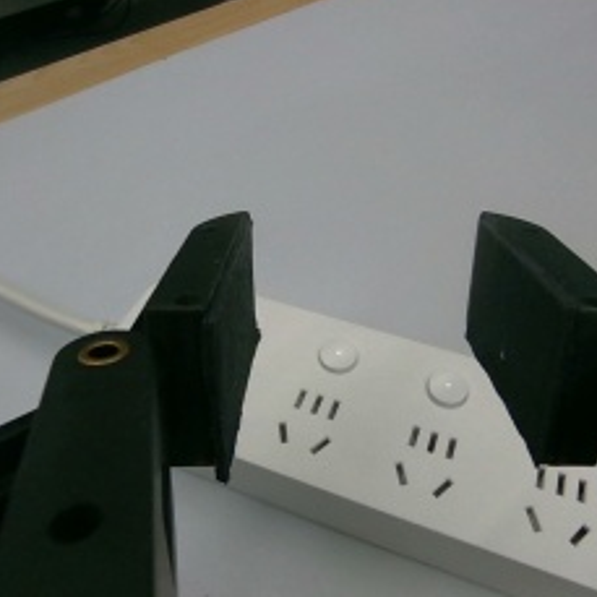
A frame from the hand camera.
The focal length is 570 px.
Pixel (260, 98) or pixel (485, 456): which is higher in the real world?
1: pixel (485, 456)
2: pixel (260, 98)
1: pixel (485, 456)
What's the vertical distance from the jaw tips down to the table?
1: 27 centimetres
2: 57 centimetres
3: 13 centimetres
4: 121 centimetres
3: 13 centimetres
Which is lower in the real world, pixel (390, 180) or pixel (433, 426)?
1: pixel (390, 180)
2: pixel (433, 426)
1: pixel (390, 180)
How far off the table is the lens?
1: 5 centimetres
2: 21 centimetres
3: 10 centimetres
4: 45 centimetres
2: 21 centimetres
